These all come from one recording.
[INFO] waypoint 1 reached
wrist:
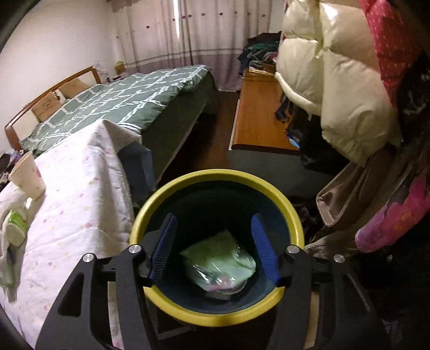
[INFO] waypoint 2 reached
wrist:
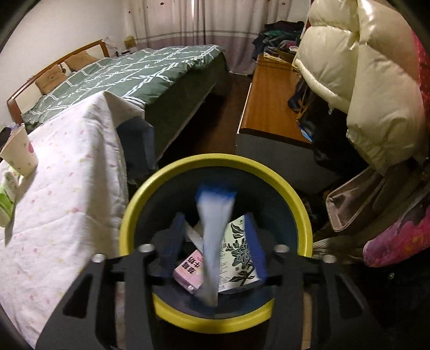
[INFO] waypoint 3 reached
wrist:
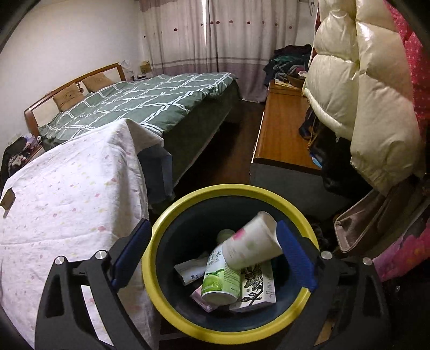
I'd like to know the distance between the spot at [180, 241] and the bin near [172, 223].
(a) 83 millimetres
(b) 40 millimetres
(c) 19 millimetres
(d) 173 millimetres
b
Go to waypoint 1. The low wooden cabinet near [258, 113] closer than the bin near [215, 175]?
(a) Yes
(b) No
b
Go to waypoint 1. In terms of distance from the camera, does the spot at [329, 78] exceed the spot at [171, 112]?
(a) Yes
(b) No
b
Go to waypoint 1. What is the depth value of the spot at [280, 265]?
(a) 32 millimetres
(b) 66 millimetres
b
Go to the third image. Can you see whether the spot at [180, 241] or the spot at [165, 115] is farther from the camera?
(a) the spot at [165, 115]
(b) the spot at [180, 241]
a
